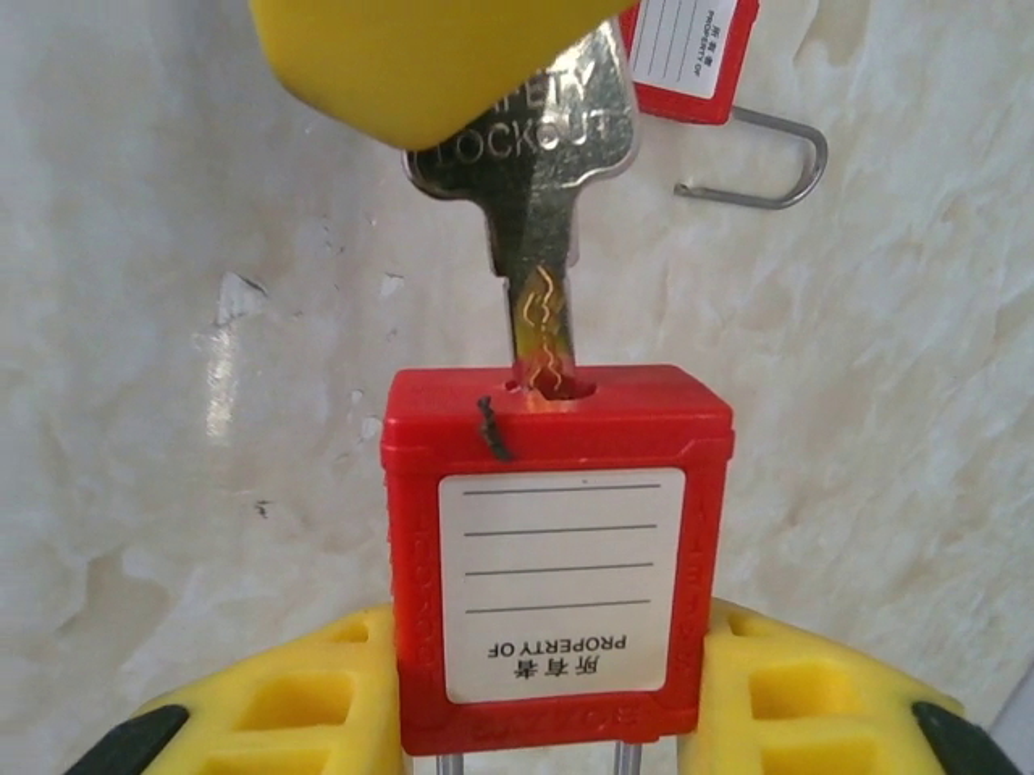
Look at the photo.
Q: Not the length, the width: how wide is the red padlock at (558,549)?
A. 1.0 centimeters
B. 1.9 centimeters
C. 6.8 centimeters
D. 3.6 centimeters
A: D
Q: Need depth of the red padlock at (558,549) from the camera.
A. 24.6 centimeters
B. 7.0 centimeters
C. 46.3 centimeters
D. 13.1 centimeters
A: B
